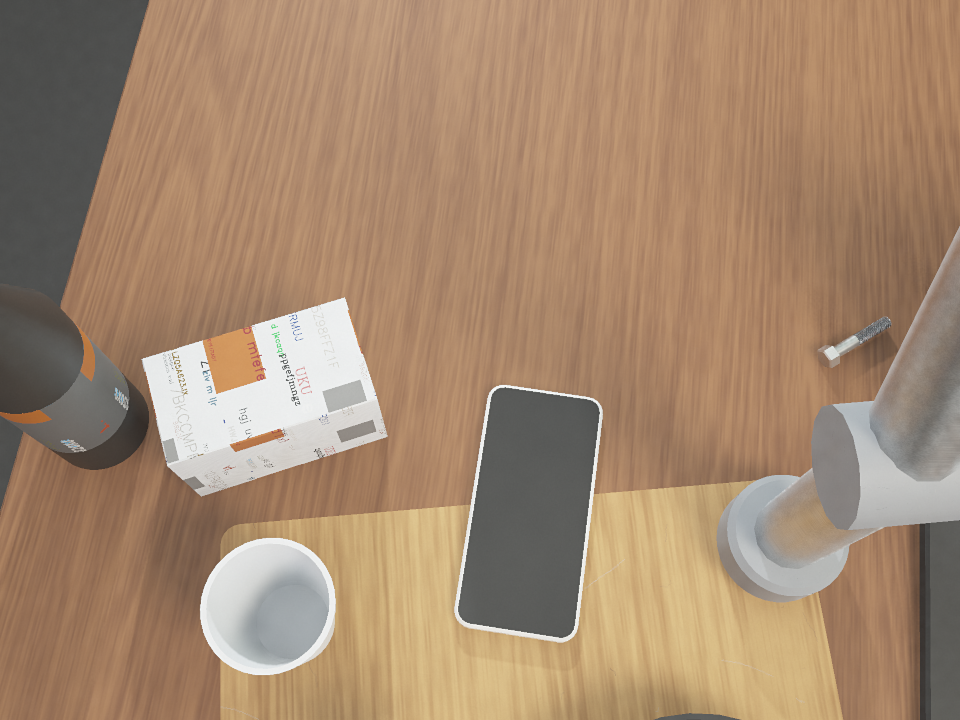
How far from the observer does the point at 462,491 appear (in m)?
0.625

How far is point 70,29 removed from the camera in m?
1.691

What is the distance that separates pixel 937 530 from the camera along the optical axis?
607mm

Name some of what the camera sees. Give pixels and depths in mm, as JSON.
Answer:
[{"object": "box", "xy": [263, 398], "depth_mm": 565}, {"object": "bolt", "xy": [851, 342], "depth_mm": 650}]

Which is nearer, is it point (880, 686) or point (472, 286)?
point (880, 686)

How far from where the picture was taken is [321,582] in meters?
0.555

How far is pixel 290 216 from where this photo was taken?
0.689m

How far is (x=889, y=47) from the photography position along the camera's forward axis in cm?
74.0

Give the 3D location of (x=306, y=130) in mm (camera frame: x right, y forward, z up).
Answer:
(-120, 712, 158)

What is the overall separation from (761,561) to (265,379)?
0.294 meters

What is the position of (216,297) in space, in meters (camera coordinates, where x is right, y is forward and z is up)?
(-0.171, 0.668, 0.041)

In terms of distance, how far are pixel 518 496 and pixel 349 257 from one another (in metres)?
0.195

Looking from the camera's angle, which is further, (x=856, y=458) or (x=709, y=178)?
(x=709, y=178)

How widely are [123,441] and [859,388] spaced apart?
1.487 feet

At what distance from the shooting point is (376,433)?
62.2cm

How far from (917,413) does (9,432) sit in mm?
1357

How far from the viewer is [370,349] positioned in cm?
65.6
